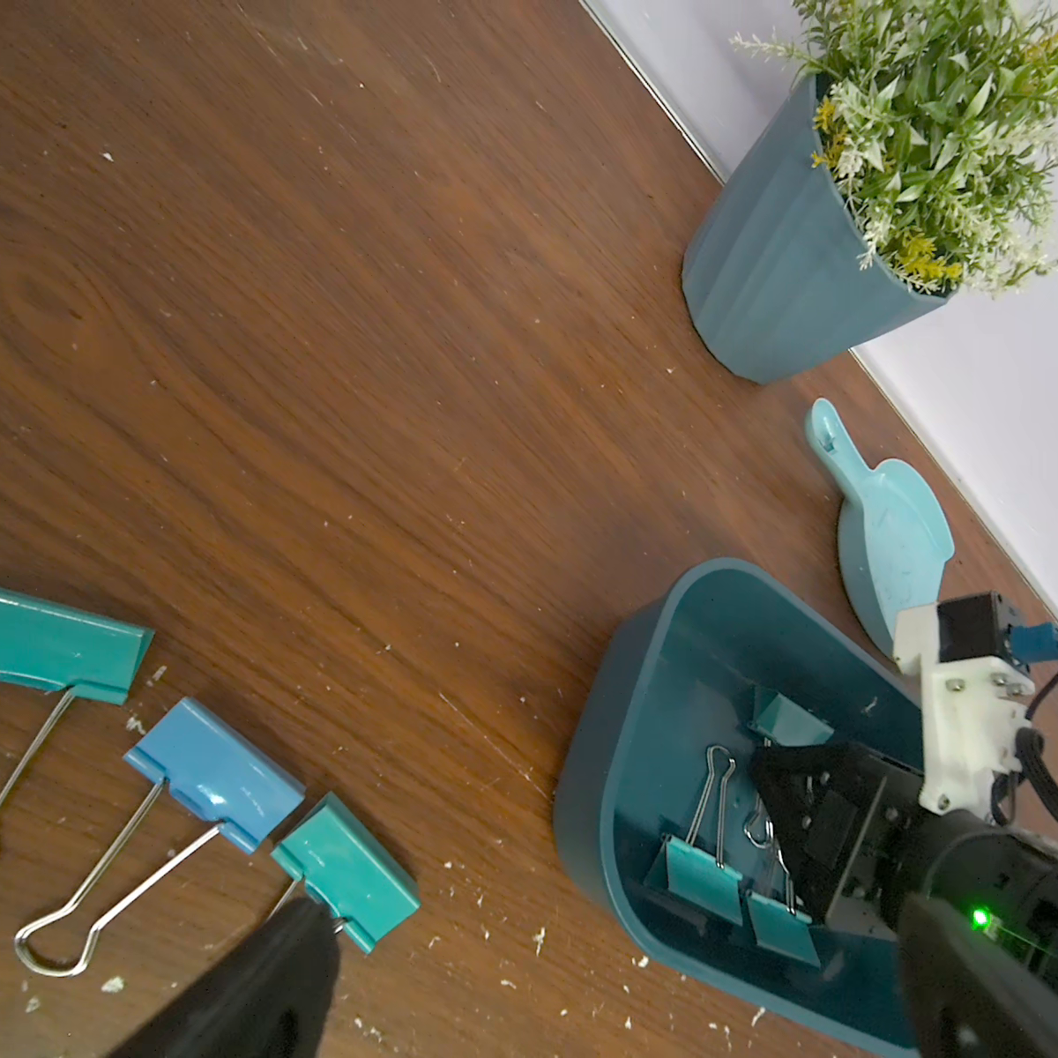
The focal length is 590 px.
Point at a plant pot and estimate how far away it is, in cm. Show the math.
Location: (780, 292)
Endpoints: (687, 303), (846, 207)
Size in pixels = sqrt((846 - 687)^2 + (303 - 207)^2) = 186 px
Physical size: about 11.0 cm
Distance = focal length * physical size / size in pixels = 590 * 11.0 / 186 = 34.9 cm
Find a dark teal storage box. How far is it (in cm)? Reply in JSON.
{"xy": [727, 637], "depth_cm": 34.4}
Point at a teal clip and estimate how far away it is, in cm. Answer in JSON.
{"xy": [40, 644], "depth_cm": 18.6}
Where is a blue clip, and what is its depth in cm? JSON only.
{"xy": [198, 762], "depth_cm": 20.1}
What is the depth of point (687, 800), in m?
0.318
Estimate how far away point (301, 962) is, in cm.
8.1
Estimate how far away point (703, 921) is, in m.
0.296
